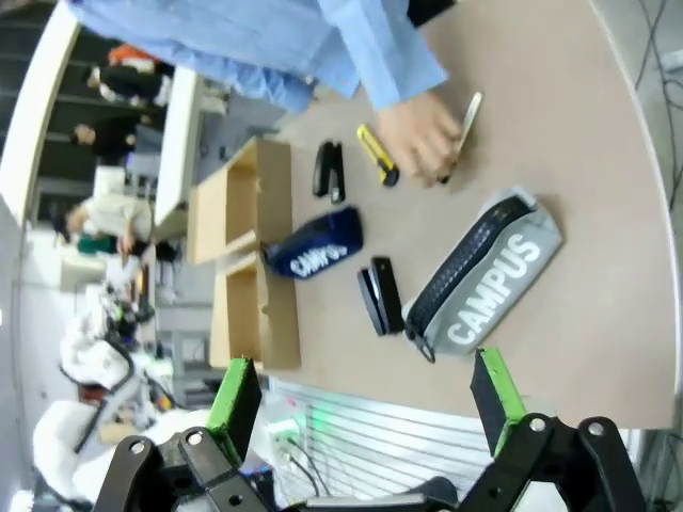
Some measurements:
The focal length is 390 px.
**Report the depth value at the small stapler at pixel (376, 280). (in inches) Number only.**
22.4

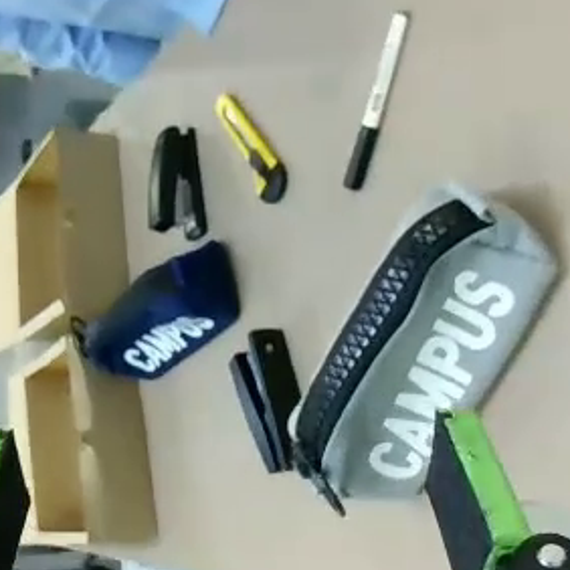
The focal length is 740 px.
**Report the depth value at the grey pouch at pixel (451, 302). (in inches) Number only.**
16.0

